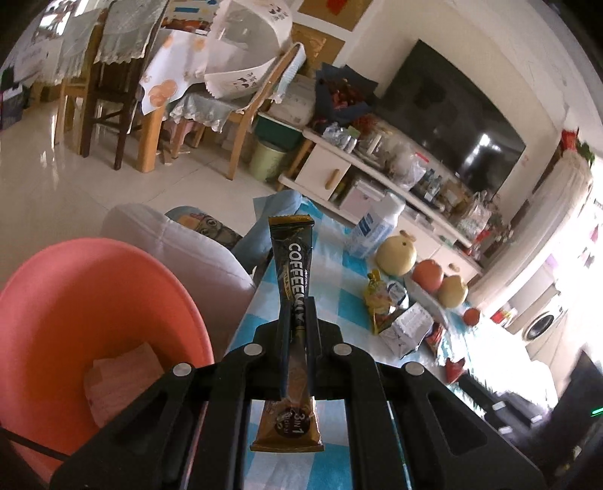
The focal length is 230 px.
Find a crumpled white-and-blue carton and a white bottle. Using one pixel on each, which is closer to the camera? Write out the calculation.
Crumpled white-and-blue carton: at (409, 332), depth ~ 29.6 cm
White bottle: at (377, 226), depth ~ 38.5 cm
Compare the depths: 29.6 < 38.5
Closer: crumpled white-and-blue carton
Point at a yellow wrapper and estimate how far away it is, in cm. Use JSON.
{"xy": [377, 298], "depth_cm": 32.4}
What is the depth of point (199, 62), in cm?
70.2
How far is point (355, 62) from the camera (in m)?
1.140
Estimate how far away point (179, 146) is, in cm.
125.5
